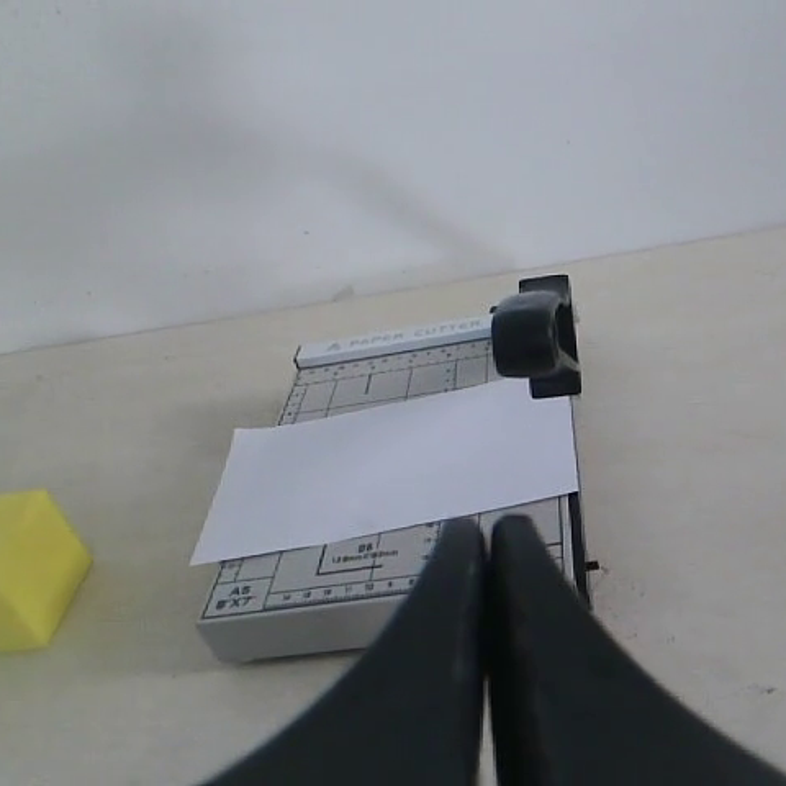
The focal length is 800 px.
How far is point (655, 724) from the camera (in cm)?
6.8
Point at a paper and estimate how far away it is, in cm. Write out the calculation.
Pixel: (477, 449)
Endpoints: (215, 498), (572, 432)
Span in pixels = √((572 - 215)² + (498 - 432)²) = 363 px
True span ≈ 20.5 cm
Distance from the camera = focal length · true span / span in pixels = 800 · 20.5 / 363 = 45.2 cm
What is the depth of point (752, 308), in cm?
56.6
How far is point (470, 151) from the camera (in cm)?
62.5
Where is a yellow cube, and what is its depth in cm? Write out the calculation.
Pixel: (28, 560)
Endpoints: (30, 492), (30, 647)
Span in pixels = 647 - 492 = 155 px
True span ≈ 8.4 cm
Distance from the camera = focal length · true span / span in pixels = 800 · 8.4 / 155 = 43.4 cm
